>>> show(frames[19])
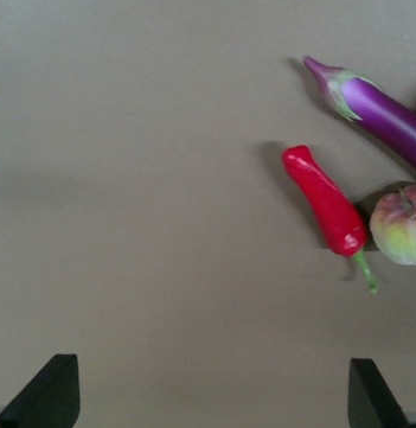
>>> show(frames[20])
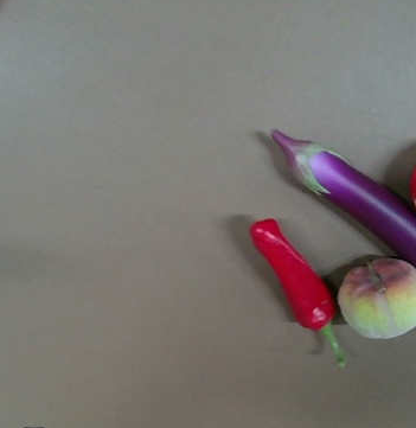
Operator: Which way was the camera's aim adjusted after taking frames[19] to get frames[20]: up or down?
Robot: Up
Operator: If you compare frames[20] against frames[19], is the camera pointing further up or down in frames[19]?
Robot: Down
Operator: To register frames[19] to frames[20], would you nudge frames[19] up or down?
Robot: Down
